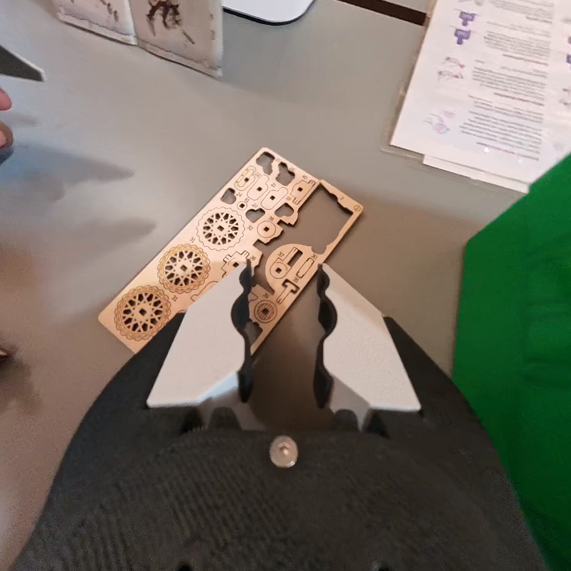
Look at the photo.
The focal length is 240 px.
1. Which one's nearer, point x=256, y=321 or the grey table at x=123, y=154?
point x=256, y=321
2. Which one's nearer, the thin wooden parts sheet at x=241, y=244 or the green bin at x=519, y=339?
green bin
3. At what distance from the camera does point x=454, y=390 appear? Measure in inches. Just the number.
2.6
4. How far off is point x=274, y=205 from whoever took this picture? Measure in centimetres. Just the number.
17.2
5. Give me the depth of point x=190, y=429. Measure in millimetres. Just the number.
61
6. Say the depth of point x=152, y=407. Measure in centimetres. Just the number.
6.2
